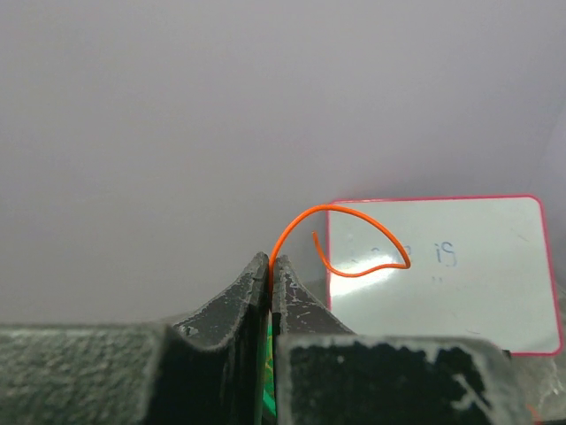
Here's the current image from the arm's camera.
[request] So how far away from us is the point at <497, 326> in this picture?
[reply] Around 69.0 centimetres.
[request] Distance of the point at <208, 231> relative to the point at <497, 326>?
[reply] Around 56.7 centimetres.
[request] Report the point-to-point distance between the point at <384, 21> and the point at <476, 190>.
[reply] Around 47.4 centimetres.
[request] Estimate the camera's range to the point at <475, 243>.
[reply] Around 72.9 centimetres.
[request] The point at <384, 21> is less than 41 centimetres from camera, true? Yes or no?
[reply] No.
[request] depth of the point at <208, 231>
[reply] Around 73.6 centimetres.
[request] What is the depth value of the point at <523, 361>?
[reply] Around 70.3 centimetres.
